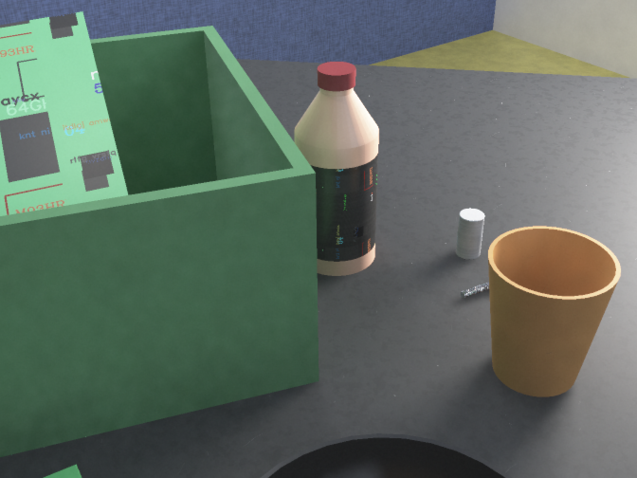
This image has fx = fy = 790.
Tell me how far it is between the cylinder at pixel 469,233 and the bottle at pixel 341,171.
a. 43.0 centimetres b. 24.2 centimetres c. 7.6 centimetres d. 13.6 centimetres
d

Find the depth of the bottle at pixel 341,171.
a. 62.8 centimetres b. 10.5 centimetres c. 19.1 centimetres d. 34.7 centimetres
a

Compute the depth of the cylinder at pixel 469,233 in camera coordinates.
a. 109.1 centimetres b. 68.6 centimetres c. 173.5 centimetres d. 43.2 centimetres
b

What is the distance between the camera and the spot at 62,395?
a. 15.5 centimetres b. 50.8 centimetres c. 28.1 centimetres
b

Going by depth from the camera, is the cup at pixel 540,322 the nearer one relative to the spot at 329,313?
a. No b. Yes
b

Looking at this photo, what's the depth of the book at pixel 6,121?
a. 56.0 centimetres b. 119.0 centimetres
a

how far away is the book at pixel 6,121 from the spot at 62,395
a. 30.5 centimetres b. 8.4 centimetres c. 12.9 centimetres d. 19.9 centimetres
d

